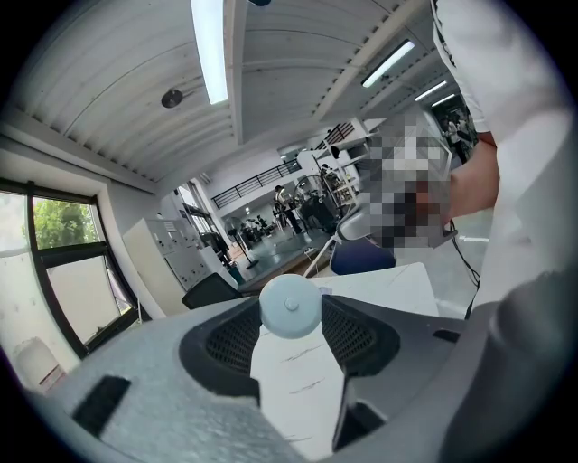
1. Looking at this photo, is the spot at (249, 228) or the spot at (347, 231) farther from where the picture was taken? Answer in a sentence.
It would be the spot at (249, 228).
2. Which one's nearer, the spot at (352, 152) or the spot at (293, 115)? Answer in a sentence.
The spot at (293, 115) is nearer the lens.
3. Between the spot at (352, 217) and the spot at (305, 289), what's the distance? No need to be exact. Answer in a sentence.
That's roughly 114 mm.
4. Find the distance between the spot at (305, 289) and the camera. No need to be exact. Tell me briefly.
96 mm, roughly.
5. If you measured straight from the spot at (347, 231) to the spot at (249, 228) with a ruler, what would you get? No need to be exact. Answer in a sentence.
They're about 5137 mm apart.
